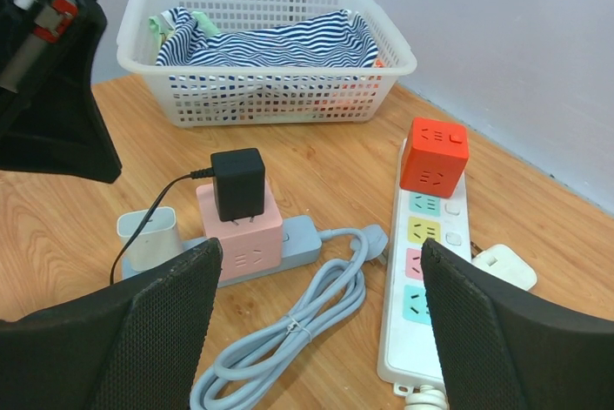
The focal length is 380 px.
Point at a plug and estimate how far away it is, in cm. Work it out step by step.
Location: (498, 261)
Edges: (482, 252), (535, 277)
Size in pixels = √((535 − 482)² + (277 − 252)²) = 59 px
Actual size ≈ 5.7 cm
Depth = focal length × actual size ÷ size in pixels = 380 × 5.7 ÷ 59 = 36.7 cm
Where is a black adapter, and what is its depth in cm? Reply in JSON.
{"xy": [239, 174], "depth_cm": 25.6}
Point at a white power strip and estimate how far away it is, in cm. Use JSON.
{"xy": [426, 216], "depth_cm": 39.9}
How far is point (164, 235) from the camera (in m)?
0.287
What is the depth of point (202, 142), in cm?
47.3
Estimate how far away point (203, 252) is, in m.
0.129
